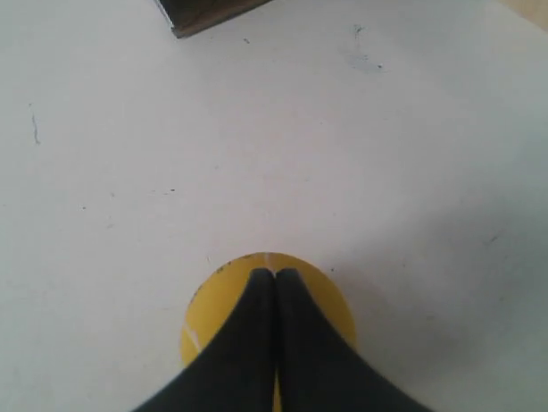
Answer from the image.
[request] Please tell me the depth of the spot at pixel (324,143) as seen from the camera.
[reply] 0.225 m
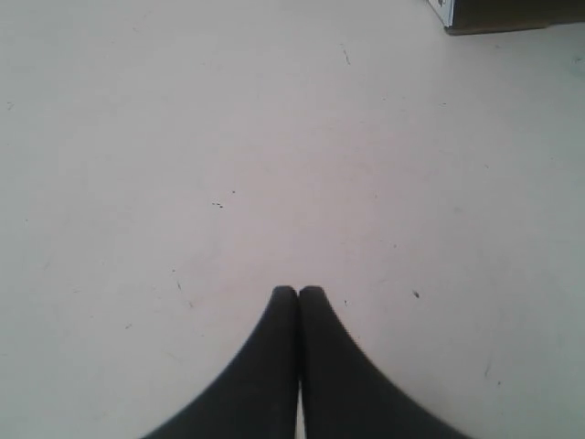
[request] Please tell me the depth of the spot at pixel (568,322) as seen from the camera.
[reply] 0.232 m
